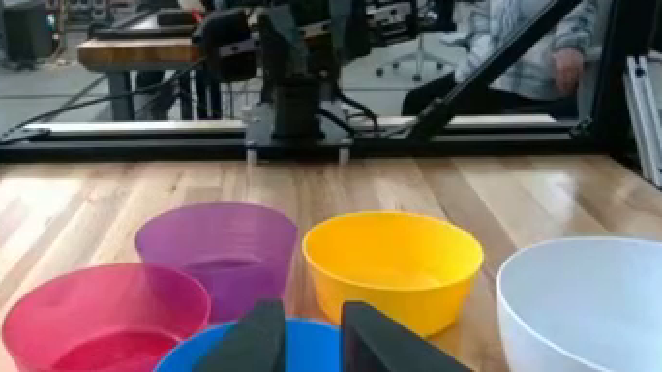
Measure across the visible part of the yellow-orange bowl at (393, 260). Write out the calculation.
Real size ≈ 11.8 cm
Edge pixels: (304, 257), (470, 283)
Size in the image = √((470 - 304)² + (283 - 257)²) = 168 px
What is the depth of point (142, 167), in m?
0.783
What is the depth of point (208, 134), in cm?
86.0
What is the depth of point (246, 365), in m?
0.079
